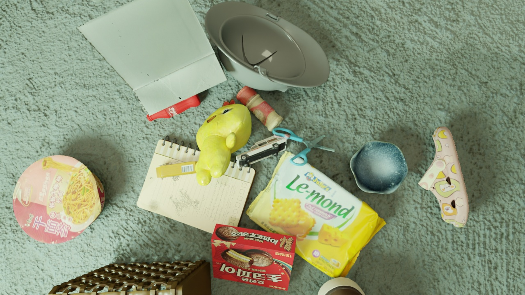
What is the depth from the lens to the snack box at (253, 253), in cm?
72.9
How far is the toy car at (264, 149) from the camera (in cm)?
78.3
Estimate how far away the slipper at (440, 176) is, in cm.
74.5
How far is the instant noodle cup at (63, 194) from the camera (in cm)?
79.5
